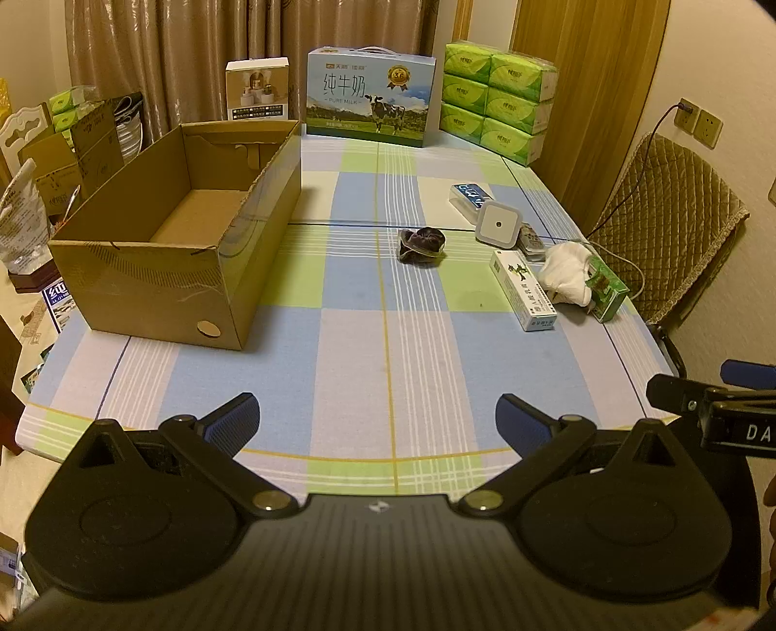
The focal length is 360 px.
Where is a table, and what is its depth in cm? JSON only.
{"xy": [389, 369], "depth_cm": 35.6}
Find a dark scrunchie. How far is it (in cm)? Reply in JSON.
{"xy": [421, 246], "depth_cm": 45.4}
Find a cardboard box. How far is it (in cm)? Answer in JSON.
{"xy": [183, 232], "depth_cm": 48.1}
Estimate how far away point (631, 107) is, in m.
0.784
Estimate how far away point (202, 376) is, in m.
0.324
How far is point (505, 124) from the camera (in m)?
0.731
